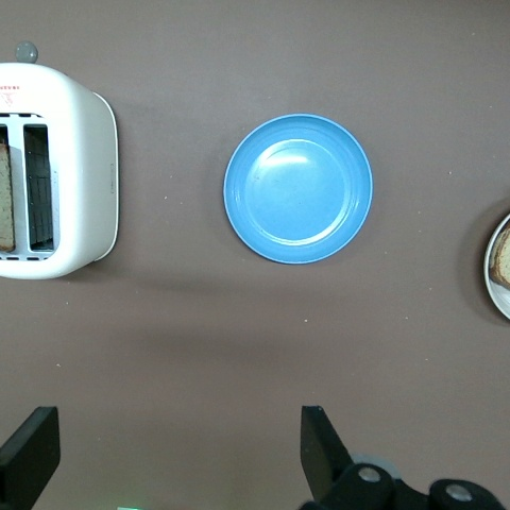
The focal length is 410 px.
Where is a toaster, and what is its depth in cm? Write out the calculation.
Position in the image: (56, 126)
Opposite edges: (33, 63), (43, 278)
Apparent span = √((43 − 33)² + (278 − 63)²) = 215 px
Actual span ≈ 21.7 cm
Depth = focal length × actual span ÷ apparent span = 410 × 21.7 ÷ 215 = 41.4 cm
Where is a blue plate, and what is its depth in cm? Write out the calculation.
Position in the image: (296, 190)
Opposite edges: (224, 188), (372, 188)
Apparent span = 372 − 224 = 148 px
Actual span ≈ 19.6 cm
Depth = focal length × actual span ÷ apparent span = 410 × 19.6 ÷ 148 = 54.3 cm
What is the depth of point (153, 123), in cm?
56.0
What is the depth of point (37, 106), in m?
0.406
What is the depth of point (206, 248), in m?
0.588
